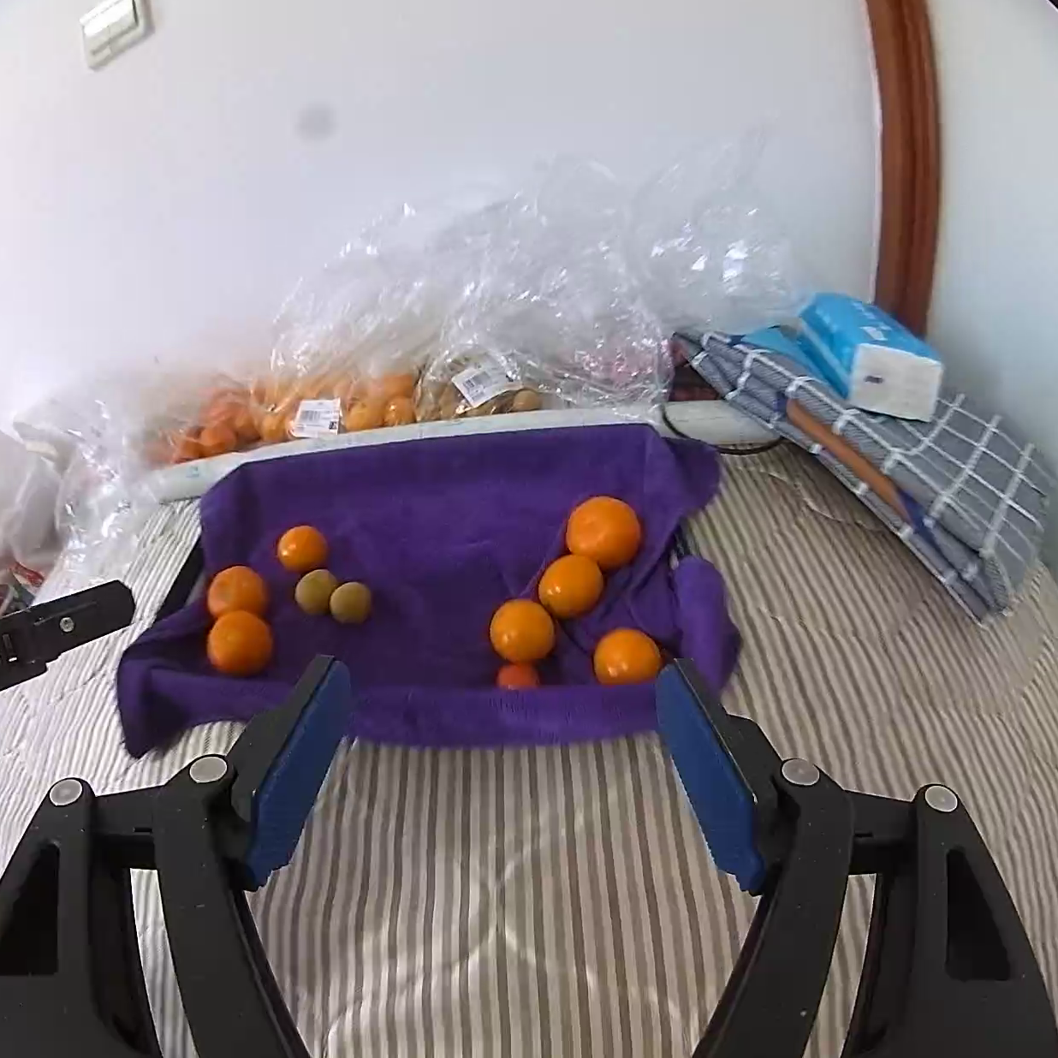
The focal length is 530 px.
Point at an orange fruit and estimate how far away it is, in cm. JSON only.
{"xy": [603, 526], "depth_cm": 28.4}
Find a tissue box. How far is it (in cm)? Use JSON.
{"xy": [879, 368], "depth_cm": 31.1}
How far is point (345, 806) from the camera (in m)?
0.22
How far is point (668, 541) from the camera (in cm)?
28.9
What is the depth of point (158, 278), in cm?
44.0
